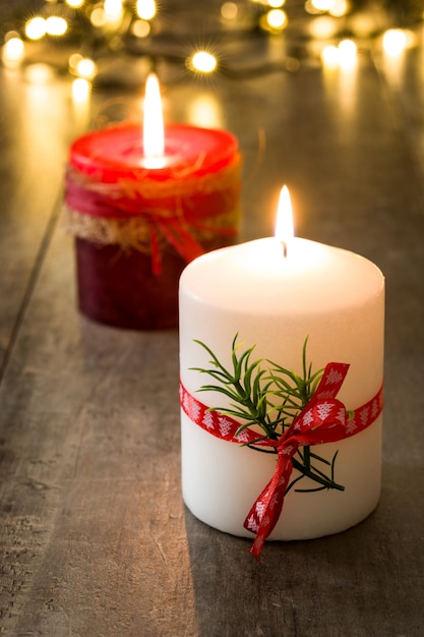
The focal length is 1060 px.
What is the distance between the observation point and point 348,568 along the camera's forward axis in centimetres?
77

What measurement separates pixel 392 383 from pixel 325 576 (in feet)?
1.05

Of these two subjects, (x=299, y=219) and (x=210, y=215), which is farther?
(x=299, y=219)

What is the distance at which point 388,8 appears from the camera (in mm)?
2561

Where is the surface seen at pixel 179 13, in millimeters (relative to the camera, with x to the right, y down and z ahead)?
(-78, -731, 2547)

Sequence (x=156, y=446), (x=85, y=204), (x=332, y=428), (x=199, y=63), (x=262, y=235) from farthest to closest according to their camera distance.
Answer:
(x=199, y=63)
(x=262, y=235)
(x=85, y=204)
(x=156, y=446)
(x=332, y=428)

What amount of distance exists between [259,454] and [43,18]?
183cm

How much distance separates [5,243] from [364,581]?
79 cm

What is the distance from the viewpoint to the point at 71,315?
1208mm

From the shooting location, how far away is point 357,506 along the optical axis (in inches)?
31.7

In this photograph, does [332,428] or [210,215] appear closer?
[332,428]

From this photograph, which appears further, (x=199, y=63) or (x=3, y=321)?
(x=199, y=63)

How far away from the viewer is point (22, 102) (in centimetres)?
201

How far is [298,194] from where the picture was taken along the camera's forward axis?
1540mm

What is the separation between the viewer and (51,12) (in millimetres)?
2467

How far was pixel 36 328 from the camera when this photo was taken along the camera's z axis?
118 centimetres

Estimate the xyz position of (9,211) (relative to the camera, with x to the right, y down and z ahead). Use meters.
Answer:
(-0.29, -0.15, 1.50)

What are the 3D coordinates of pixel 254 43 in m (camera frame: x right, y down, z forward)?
(0.09, -0.61, 2.35)

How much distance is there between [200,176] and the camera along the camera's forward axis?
1.09 meters

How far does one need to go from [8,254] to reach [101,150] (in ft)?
0.90

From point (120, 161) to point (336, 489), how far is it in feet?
1.56

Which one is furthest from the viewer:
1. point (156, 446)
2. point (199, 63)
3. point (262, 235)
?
point (199, 63)

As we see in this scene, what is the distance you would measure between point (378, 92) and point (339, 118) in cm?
18
